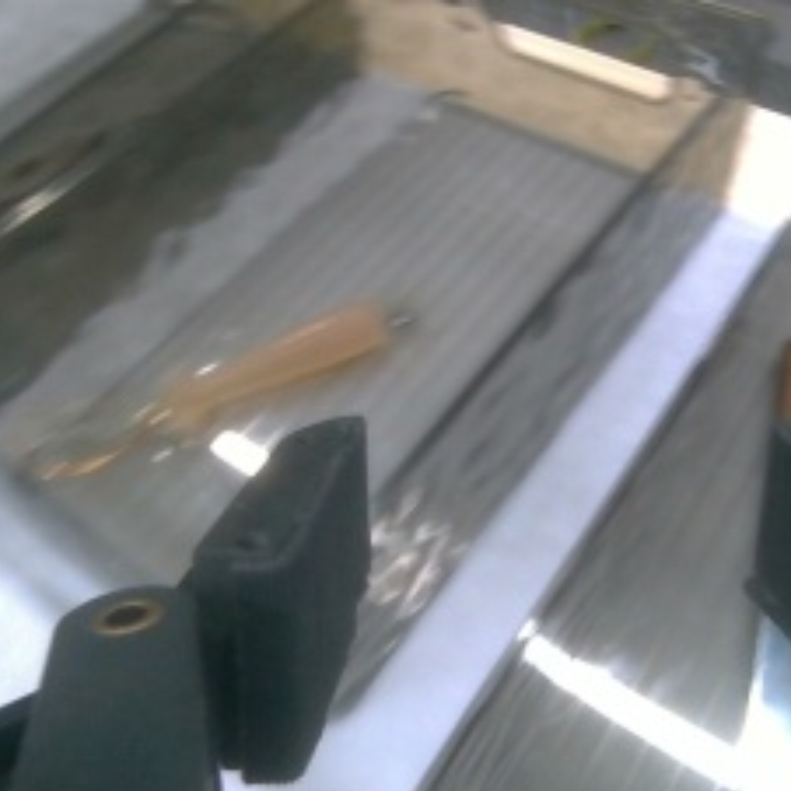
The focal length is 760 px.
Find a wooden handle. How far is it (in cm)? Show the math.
Position in the image: (341, 337)
Edges: (162, 411), (385, 320)
Size in pixels = √((385 − 162)² + (411 − 320)²) = 241 px
Actual size ≈ 8.3 cm
Distance from the camera = focal length × actual size ÷ size in pixels = 760 × 8.3 ÷ 241 = 26.2 cm
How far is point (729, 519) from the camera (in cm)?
24.0
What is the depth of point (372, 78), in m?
0.350
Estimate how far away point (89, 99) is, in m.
0.260
